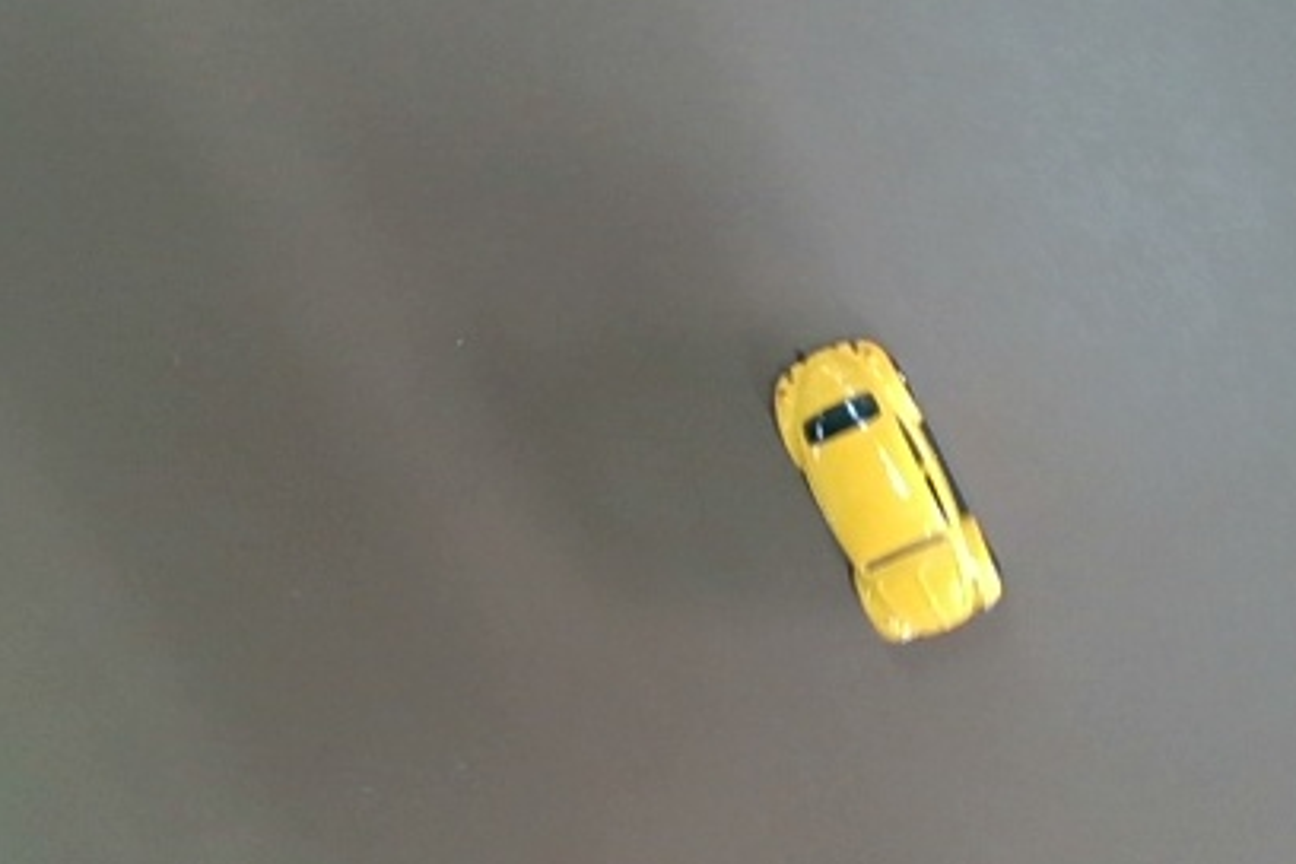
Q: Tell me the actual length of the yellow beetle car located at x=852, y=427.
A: 106 mm
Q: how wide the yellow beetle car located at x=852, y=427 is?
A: 44 mm
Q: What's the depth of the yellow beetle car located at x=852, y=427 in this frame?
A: 408 mm
